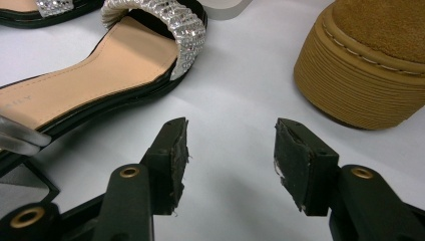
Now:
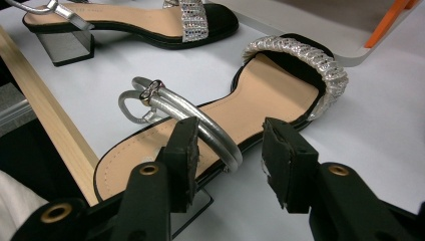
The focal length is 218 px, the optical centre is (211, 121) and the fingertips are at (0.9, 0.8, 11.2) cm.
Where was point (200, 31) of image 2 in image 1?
[60, 1]
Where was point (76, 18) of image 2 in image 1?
out of view
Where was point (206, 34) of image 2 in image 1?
[71, 4]
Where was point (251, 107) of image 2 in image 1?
[98, 75]
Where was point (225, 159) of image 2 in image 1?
[9, 145]
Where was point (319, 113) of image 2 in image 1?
[179, 70]
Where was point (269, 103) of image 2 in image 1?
[125, 68]
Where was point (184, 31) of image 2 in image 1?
[38, 3]
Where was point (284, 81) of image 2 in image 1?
[148, 42]
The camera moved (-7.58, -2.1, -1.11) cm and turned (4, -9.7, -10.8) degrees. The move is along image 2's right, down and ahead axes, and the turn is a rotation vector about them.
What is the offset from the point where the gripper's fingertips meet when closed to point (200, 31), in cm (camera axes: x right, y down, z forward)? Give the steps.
Match in image 1: (60, 1)
Lens distortion: small
With the camera's turn undone = (60, 1) rotated by (-4, 9.7, 10.8) degrees = (133, 9)
Disparity in x = 133 - 200 = -67 px
Pixels from centre = 133 - 211 = -78 px
Depth = (focal length · move right - pixels from centre · move ahead) / disparity = (218 · (-7.58) - (-78) · (-1.11)) / (-67) = (-1652.44 - 86.58) / (-67) = -1739.02 / (-67) = 26.0 cm
Right of the camera = (x - centre x) · depth / focal length = (200 - 211) · 26.0 / 218 = -1.3 cm
Down from the camera = (y - centre y) · depth / focal length = (31 - 121) · 26.0 / 218 = -10.7 cm
Offset = (right, down, depth) - fingertips = (-1.3, -10.7, 26.0) - (0.9, 0.8, 11.2) = (-2.2, -11.5, 14.8) cm
Between the fingers? no
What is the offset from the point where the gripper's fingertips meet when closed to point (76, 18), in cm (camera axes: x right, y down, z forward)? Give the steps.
Match in image 1: out of view, so can't triangulate
Depth by eye ≈ 22.0 cm
Right of the camera ≈ -13.8 cm
Down from the camera ≈ -10.4 cm
Offset = (right, down, depth) - fingertips = (-13.8, -10.4, 22.0) - (0.9, 0.8, 11.2) = (-14.7, -11.2, 10.8) cm
Between the fingers? no
